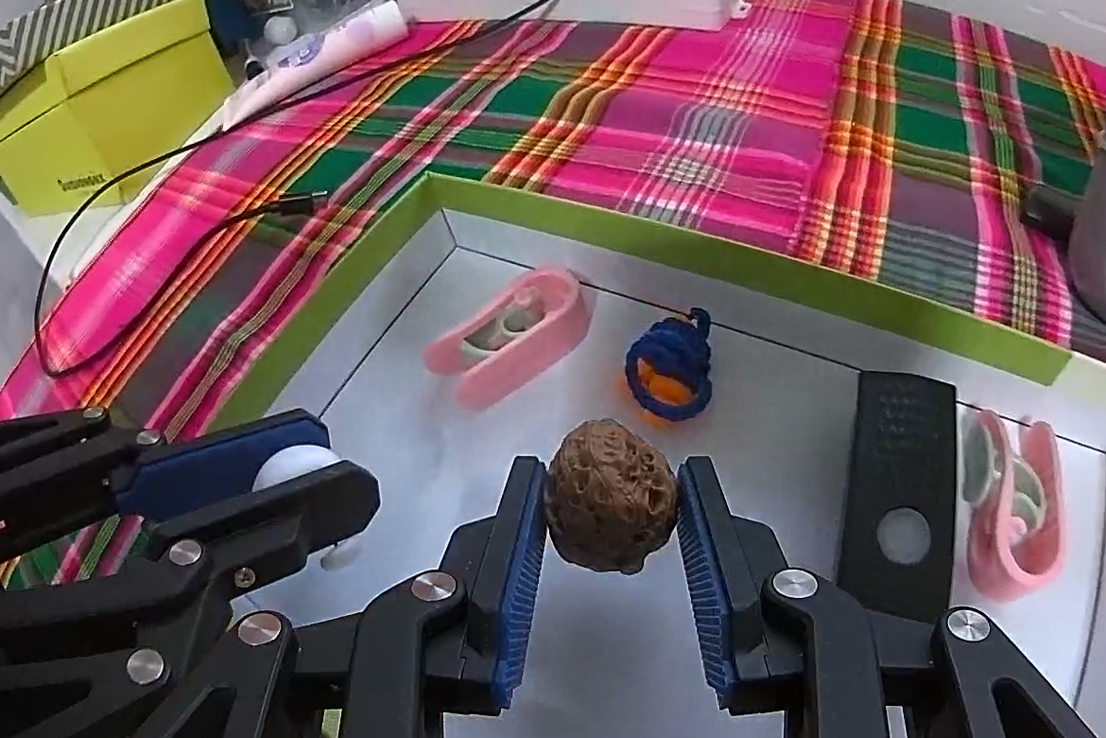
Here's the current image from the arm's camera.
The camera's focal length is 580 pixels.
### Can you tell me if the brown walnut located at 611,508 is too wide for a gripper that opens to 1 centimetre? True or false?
True.

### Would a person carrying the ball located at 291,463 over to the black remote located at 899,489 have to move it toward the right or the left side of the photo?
Right.

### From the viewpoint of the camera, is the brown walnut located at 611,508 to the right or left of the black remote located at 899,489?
Left.

